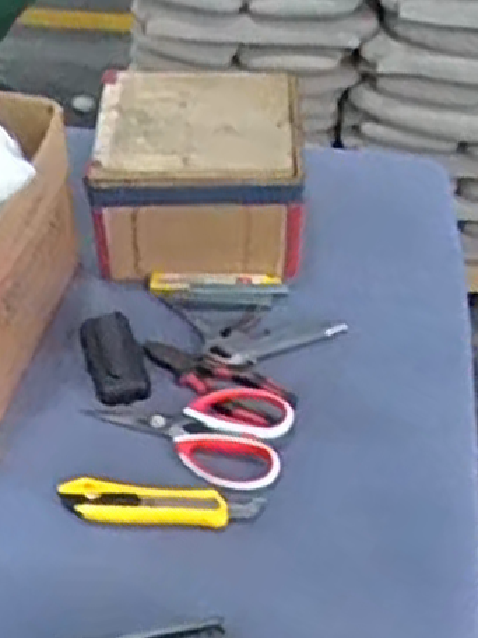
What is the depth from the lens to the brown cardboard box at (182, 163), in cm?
108.7
